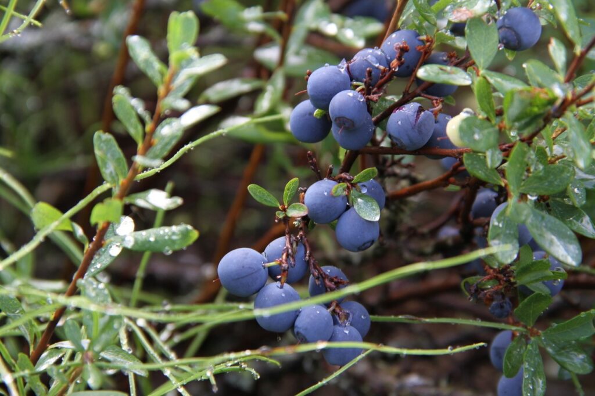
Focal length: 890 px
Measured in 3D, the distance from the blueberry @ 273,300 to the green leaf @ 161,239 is 0.03 m.
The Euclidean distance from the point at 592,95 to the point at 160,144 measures 0.09 m.
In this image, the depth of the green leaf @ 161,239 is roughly 0.18 m.
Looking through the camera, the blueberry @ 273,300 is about 0.19 m away.
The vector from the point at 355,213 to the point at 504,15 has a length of 0.05 m.
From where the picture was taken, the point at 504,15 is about 0.19 m away.
